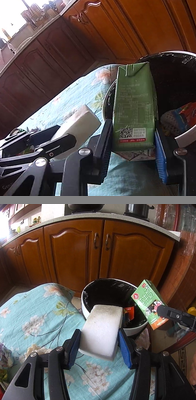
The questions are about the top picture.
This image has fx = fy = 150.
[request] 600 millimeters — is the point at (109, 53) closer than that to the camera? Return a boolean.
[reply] false
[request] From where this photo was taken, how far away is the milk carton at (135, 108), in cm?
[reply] 11.9
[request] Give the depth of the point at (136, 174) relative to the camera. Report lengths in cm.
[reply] 20.2
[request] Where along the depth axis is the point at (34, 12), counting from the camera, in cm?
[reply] 158.1
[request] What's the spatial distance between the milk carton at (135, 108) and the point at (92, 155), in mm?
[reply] 57
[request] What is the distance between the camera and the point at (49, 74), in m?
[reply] 1.593
